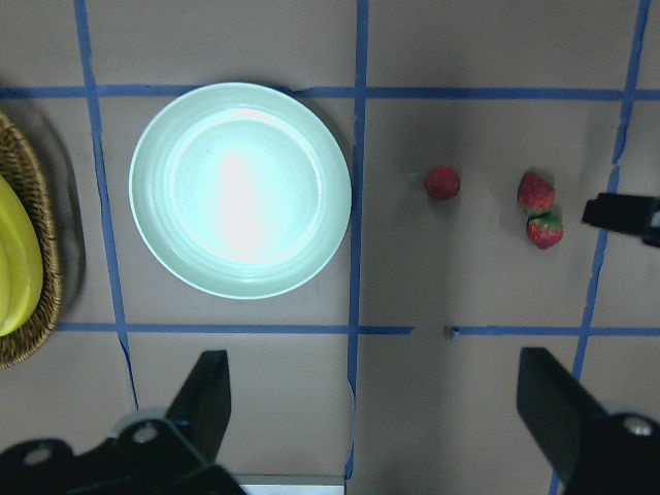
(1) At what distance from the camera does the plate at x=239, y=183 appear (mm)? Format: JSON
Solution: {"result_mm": 441}
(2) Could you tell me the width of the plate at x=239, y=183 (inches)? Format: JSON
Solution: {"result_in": 8}
